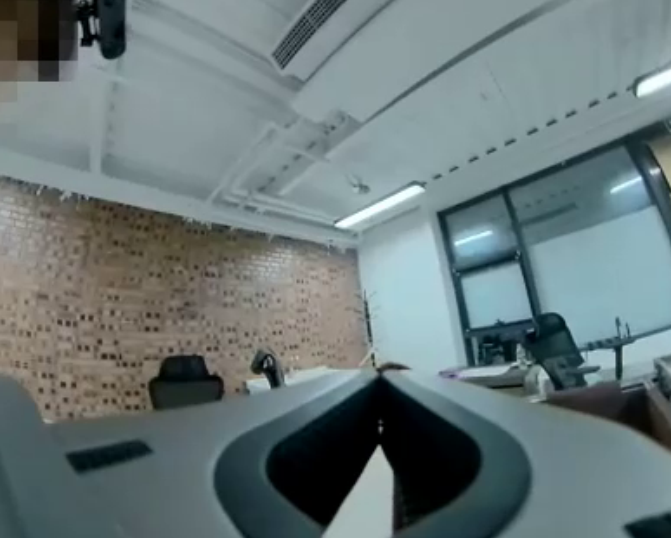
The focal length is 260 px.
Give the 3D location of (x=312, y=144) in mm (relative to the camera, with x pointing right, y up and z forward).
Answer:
(-244, 1183, 2366)

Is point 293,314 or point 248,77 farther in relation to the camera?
point 293,314

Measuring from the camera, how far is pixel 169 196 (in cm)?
256.7

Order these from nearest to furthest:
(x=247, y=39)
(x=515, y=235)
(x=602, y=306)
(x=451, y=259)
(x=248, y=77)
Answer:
(x=247, y=39), (x=248, y=77), (x=602, y=306), (x=515, y=235), (x=451, y=259)

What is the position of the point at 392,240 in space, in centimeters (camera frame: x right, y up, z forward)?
(82.5, 40.9, 371.7)

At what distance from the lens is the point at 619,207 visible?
5.785ft

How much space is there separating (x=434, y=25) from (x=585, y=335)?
3124 mm

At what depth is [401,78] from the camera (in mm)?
1272

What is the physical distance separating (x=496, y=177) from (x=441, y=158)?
2.533ft

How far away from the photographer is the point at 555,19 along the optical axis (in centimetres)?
81.3

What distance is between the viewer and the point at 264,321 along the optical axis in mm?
3019

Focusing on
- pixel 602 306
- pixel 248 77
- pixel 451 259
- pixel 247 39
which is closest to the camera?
pixel 247 39

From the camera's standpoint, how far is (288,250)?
3454mm

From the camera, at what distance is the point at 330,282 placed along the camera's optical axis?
3759mm

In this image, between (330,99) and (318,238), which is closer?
(330,99)

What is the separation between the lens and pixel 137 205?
2351 mm

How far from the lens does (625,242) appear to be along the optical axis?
1.731 metres

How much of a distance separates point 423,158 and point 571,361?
7.878 feet

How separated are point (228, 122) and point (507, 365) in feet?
10.040

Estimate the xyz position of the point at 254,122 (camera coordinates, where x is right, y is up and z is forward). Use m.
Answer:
(-0.723, 1.204, 1.994)

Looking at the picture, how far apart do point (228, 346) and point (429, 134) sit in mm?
2956

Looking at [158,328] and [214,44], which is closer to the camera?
[214,44]

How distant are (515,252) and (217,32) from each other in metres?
3.458
